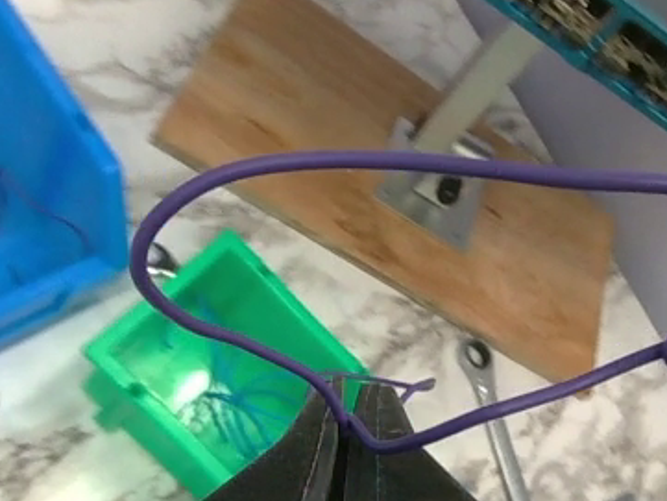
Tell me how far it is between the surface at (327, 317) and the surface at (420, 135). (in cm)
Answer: Approximately 16.4 cm.
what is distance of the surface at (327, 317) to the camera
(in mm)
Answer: It's 559 mm away.
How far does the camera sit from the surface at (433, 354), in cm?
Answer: 59.2 cm or so.
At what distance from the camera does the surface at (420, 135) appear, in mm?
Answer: 589 mm from the camera.
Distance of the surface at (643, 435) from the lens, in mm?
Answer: 674 mm from the camera.
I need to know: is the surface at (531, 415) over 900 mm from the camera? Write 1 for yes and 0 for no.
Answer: 0
